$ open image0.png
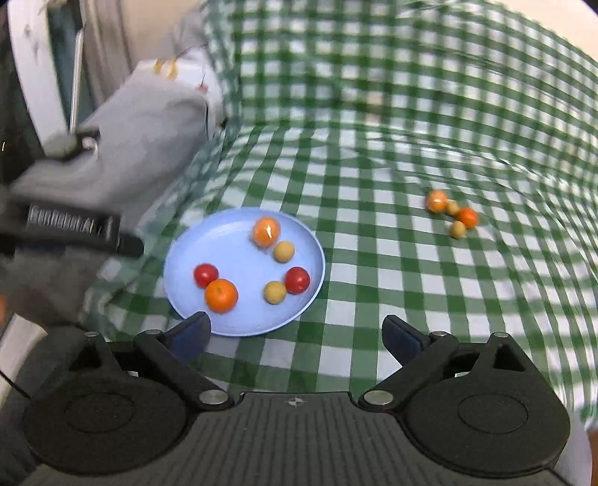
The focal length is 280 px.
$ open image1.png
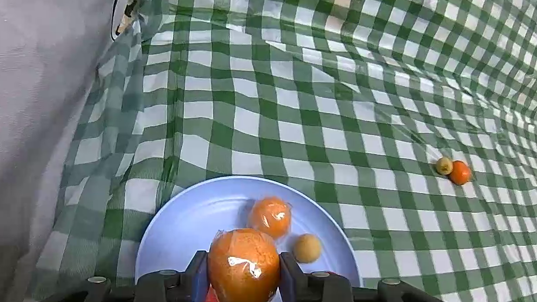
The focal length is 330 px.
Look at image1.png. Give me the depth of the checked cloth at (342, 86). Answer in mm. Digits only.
458
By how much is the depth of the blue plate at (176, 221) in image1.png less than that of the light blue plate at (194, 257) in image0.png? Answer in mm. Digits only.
79
